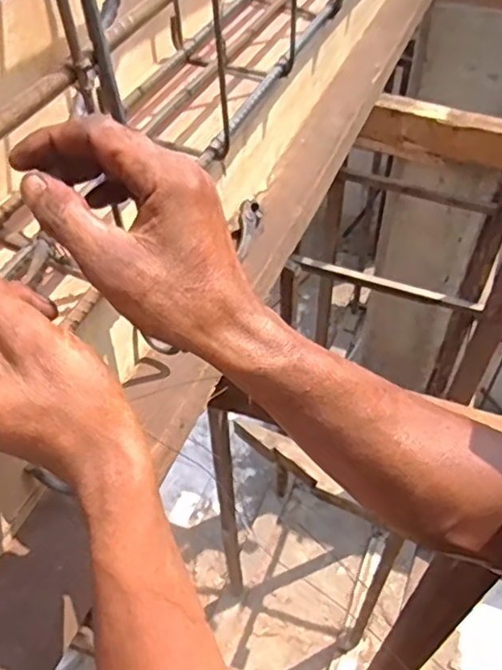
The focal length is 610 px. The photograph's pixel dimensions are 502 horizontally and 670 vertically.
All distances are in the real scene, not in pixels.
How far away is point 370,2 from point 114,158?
0.94 metres

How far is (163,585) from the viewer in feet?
0.97

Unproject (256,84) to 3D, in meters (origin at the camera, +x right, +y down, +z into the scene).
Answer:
(0.007, -0.275, 0.693)

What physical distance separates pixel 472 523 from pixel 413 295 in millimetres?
1824

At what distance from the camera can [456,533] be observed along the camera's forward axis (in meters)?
0.38

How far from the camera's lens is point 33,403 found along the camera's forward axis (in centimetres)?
27.8

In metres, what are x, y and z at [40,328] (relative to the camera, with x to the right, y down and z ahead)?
(-0.096, -0.003, 0.282)

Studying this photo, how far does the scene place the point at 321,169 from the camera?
815 millimetres

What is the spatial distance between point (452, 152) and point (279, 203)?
1.455 feet

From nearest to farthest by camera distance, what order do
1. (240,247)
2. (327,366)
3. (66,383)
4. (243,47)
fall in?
(66,383)
(327,366)
(240,247)
(243,47)

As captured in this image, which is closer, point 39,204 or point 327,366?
point 39,204

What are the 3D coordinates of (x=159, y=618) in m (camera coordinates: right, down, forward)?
(-0.044, 0.138, 0.291)

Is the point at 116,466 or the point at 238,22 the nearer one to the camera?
the point at 116,466

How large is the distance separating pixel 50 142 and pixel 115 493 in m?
0.17

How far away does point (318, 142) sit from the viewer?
86.7 cm

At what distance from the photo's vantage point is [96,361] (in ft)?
0.97

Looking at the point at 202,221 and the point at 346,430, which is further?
the point at 346,430

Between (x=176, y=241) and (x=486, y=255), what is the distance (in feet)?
5.73

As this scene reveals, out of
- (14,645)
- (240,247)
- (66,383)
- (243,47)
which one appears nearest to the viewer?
(66,383)

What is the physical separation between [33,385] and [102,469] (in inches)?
2.01

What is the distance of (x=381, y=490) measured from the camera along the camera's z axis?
37.4 cm

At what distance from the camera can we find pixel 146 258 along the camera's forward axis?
0.955 feet

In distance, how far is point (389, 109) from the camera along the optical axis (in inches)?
40.71
